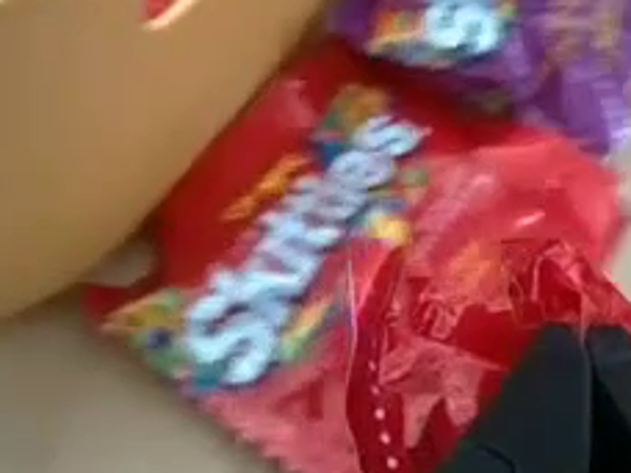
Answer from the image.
What's the depth of pixel (629, 98) in this frame? The camera is 18.5 centimetres from pixel (629, 98).
What is the Euclidean distance between pixel (529, 4) and pixel (449, 34)? It's about 2.6 centimetres.
For pixel (529, 4) and pixel (109, 277), which is farther from the camera? My answer is pixel (529, 4).
What's the range from the camera to pixel (449, 34)? Looks like 17.5 centimetres.
What's the depth of pixel (200, 200) in this frame? I'd estimate 16.2 centimetres.
What distance is pixel (391, 20) from the camera at? Maybe 17.7 centimetres.
